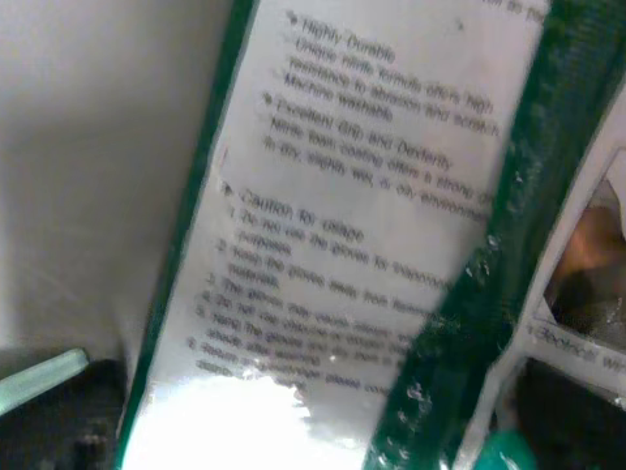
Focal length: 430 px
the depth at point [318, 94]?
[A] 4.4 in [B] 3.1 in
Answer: B
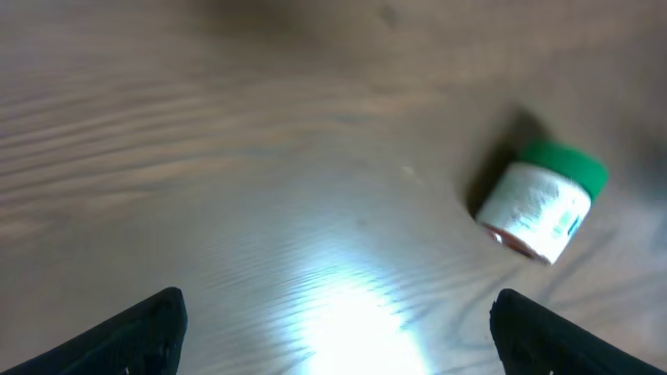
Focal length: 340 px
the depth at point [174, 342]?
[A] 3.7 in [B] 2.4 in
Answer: A
